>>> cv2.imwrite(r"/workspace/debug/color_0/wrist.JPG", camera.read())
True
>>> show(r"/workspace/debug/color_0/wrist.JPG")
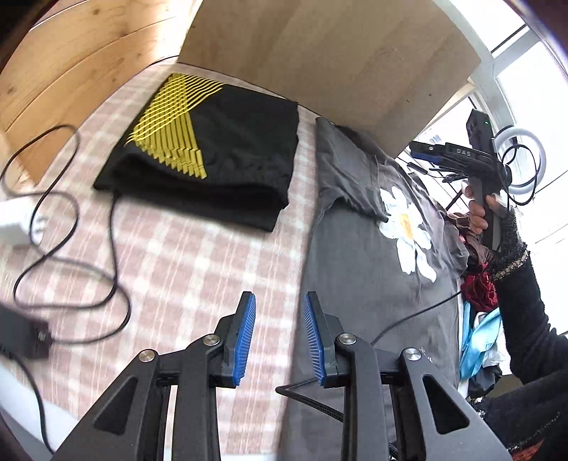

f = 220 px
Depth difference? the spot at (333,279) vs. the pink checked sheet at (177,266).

Around 7.0 cm, I think.

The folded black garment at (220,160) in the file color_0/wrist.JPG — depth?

Depth: 22.5 cm.

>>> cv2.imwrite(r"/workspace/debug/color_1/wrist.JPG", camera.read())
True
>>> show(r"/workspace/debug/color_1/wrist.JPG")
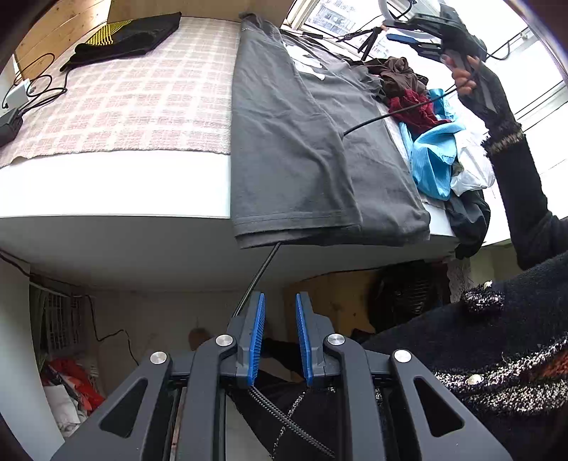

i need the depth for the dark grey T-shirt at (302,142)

Its depth is about 25.5 cm.

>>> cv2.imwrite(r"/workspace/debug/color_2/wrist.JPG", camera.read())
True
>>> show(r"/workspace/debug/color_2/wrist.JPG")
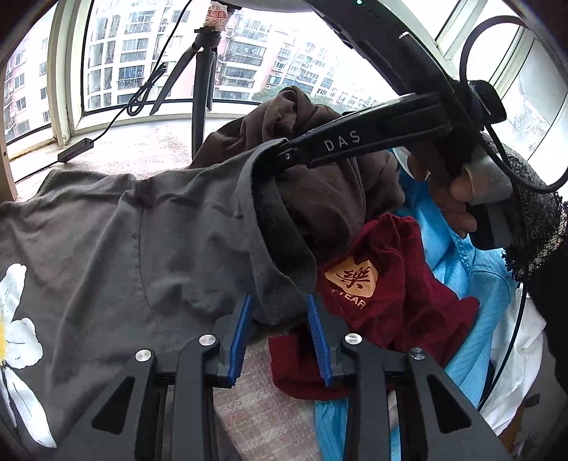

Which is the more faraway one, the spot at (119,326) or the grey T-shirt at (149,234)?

The grey T-shirt at (149,234) sits farther back.

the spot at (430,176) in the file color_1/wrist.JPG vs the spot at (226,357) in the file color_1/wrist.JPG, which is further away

the spot at (430,176) in the file color_1/wrist.JPG

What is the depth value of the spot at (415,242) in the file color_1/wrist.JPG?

Estimated at 33.2 cm.

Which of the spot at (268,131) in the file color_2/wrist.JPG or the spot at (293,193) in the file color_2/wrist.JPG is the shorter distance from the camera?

The spot at (293,193) in the file color_2/wrist.JPG, I think.

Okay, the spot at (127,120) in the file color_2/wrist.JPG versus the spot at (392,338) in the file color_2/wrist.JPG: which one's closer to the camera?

The closer one is the spot at (392,338) in the file color_2/wrist.JPG.

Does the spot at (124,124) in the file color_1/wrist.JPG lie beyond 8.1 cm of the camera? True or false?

true

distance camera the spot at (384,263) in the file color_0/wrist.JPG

I'd estimate 31.4 cm.

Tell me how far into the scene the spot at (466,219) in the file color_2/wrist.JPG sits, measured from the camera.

Around 10.9 cm.

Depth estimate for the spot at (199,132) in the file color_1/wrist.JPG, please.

Around 22.8 cm.

